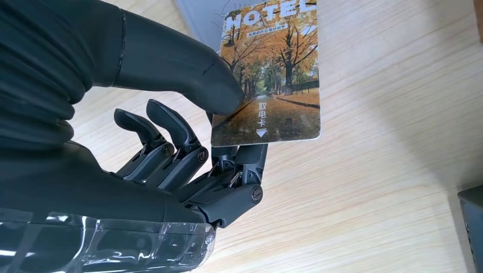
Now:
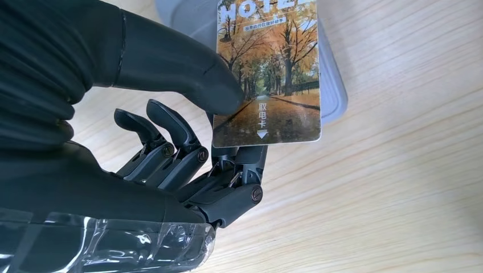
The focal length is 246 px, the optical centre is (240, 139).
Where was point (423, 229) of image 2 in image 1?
[386, 164]
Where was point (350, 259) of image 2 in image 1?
[327, 198]
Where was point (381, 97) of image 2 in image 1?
[348, 45]
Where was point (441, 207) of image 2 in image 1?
[399, 143]
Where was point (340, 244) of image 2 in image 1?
[318, 184]
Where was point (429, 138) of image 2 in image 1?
[387, 80]
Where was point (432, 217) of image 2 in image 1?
[393, 153]
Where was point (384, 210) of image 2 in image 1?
[354, 148]
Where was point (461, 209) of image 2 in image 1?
[414, 144]
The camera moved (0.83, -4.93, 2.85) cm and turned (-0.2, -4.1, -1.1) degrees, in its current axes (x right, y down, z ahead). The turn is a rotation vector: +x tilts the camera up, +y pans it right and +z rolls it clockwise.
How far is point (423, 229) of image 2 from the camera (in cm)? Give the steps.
In image 1: (386, 164)
Lens distortion: small
Corrected for the turn = (386, 164) rotated by (0.2, 4.1, 1.1) degrees = (410, 167)
Shift in y = 167 - 229 = -62 px
Pixels from centre = 167 - 139 = 28 px
Depth = (focal length * move down - pixels from centre * move ahead) / shift = (246 * (-4.93) - 28 * 2.85) / (-62) = (-1212.78 - 79.8) / (-62) = -1292.58 / (-62) = 20.8 cm
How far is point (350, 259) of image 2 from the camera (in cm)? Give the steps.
In image 1: (327, 198)
Lens distortion: small
Corrected for the turn = (327, 198) rotated by (0.2, 4.1, 1.1) degrees = (346, 201)
Shift in y = 201 - 259 = -58 px
Pixels from centre = 201 - 139 = 62 px
Depth = (focal length * move down - pixels from centre * move ahead) / shift = (246 * (-4.93) - 62 * 2.85) / (-58) = (-1212.78 - 176.7) / (-58) = -1389.48 / (-58) = 24.0 cm
